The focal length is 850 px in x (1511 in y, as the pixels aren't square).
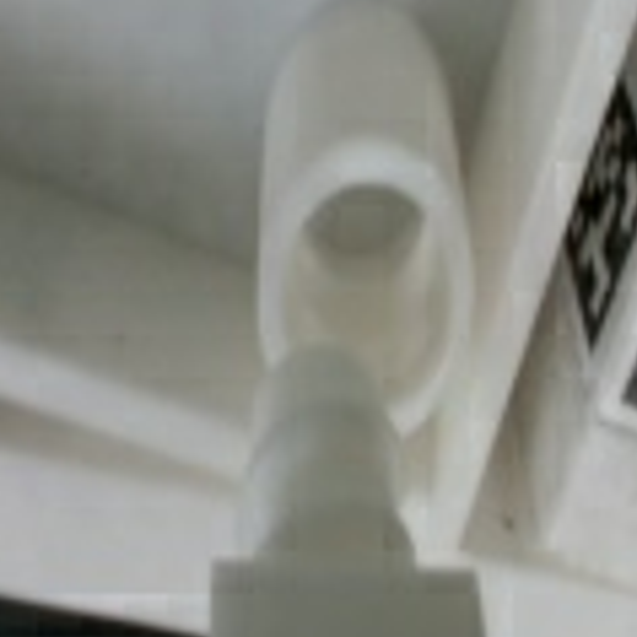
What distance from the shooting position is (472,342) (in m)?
0.139

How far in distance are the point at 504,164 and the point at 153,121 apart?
60 mm

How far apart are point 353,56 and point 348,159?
0.014m

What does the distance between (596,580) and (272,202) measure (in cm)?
7.2

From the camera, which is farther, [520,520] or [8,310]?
[520,520]

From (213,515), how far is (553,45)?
7.1 centimetres

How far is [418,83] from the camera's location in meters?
0.132

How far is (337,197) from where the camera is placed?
0.149 m

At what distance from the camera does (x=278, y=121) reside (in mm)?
140

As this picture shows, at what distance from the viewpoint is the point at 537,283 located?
0.130 meters

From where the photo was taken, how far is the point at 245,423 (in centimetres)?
14.1

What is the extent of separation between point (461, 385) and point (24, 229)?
0.245ft

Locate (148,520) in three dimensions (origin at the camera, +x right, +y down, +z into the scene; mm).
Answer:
(-30, 20, 148)

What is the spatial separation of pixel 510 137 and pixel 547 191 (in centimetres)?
1.2

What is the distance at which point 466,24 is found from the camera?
144 mm

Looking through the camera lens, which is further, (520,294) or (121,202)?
(121,202)

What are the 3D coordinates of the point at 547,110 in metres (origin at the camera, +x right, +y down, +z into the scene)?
(0.033, -0.017, 0.124)

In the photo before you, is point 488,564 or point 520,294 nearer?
point 520,294

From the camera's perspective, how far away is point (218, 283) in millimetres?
154

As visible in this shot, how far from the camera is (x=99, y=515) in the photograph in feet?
0.481

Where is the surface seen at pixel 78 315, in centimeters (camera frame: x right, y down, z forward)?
(-3.9, 0.0, 13.8)
